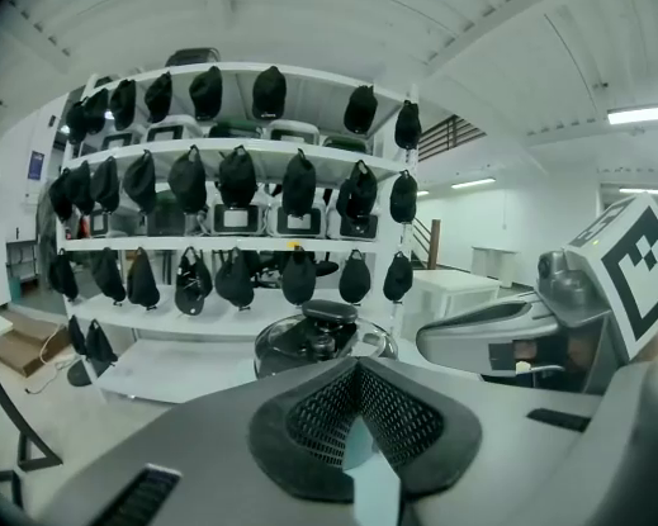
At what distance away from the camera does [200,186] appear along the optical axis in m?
0.682

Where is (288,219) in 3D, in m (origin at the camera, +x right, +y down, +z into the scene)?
(-0.214, -0.225, 0.993)

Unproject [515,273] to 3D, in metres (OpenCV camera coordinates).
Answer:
(3.699, 0.210, 2.795)

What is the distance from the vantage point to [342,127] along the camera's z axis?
4.075ft

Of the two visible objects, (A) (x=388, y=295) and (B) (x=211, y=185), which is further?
(B) (x=211, y=185)

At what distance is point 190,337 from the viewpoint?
1386mm

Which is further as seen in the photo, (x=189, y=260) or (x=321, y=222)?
(x=321, y=222)

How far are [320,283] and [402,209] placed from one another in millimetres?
1191

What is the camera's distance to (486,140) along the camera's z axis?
7.666 ft

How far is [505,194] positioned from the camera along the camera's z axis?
2.935 meters

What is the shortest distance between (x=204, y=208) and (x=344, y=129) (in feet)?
3.628

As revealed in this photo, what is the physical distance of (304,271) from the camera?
2.627 ft

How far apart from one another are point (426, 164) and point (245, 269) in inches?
189.58

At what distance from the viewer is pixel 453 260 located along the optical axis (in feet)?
13.912

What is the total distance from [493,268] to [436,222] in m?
1.578

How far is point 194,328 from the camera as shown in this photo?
0.799 m

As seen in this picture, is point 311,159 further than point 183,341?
No
